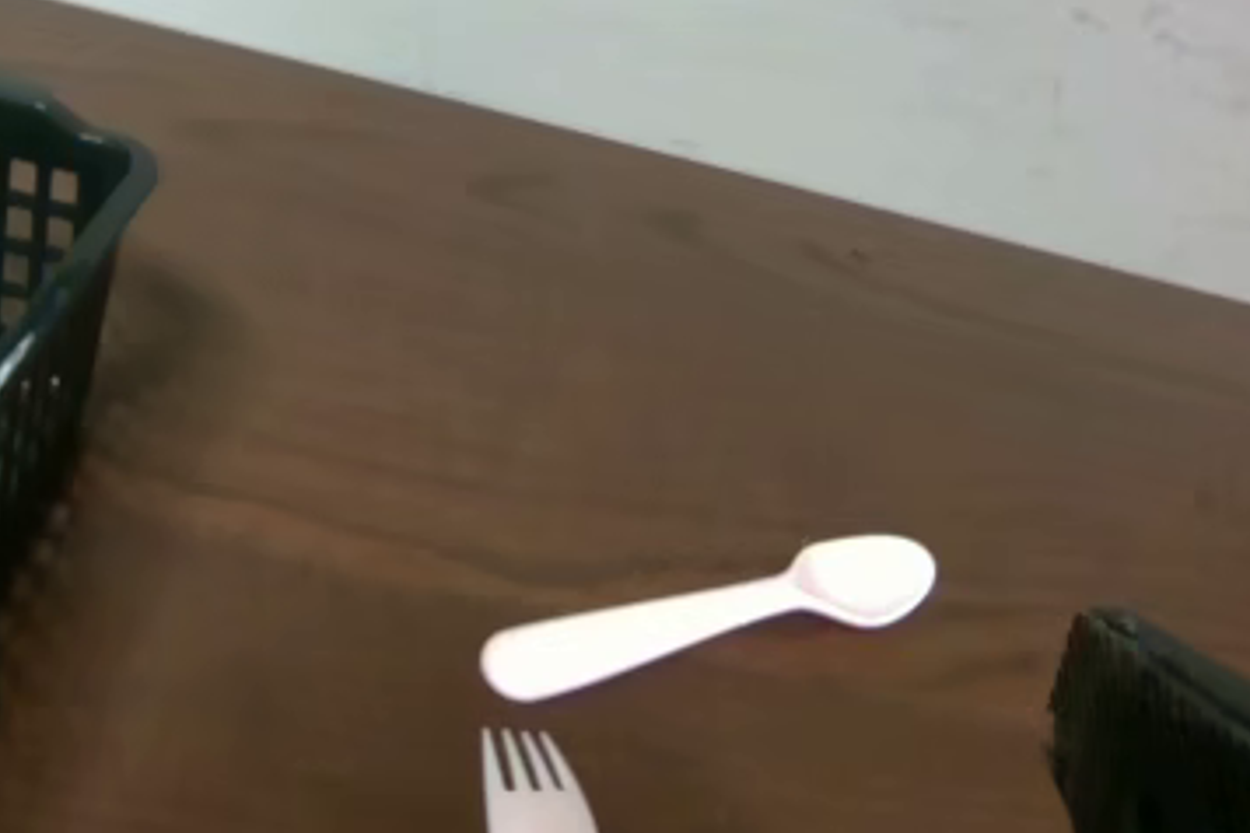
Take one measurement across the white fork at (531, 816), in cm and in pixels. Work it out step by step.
Real size: about 2.4 cm
Edge pixels: (487, 820), (588, 811)
Size in the image = sqrt((588 - 487)^2 + (820 - 811)^2) = 101 px
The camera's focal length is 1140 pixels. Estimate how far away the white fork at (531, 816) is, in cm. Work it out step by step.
Distance = focal length * real size / size in the image = 1140 * 2.4 / 101 = 27.1 cm
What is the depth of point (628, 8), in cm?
57.4
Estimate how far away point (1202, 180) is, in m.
0.61
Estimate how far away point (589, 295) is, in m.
0.48
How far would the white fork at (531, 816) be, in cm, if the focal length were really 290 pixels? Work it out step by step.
Distance = focal length * real size / size in the image = 290 * 2.4 / 101 = 6.9 cm
